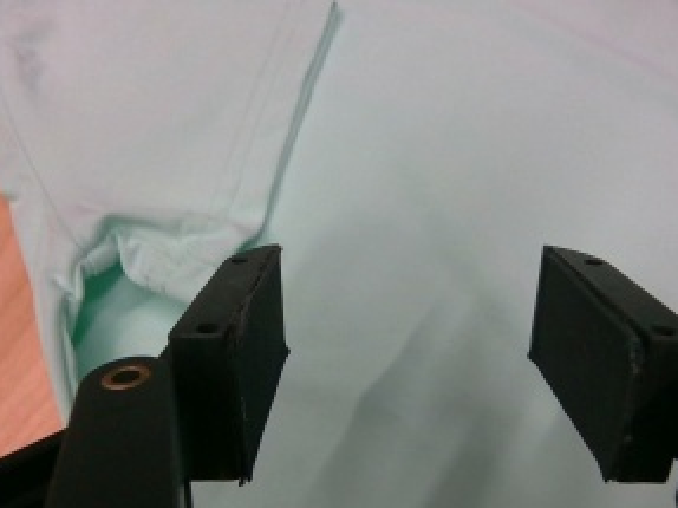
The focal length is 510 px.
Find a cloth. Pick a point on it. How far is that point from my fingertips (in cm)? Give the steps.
Where the fingertips would meet: pixel (414, 292), depth: about 11.2 cm
Cloth: pixel (126, 102), depth: about 18.3 cm
Ahead = object depth - fingertip depth = 18.3 - 11.2 = 7.1 cm
Right of the fingertips: about -9.7 cm
Down from the fingertips: about -6.7 cm
Straight-line distance = sqrt(ahead^2 + right^2 + down^2) = sqrt(7.1^2 + (-9.7)^2 + (-6.7)^2) = 13.8 cm
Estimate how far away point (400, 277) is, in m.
0.146
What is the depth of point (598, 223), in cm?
14.7
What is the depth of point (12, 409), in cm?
14.2
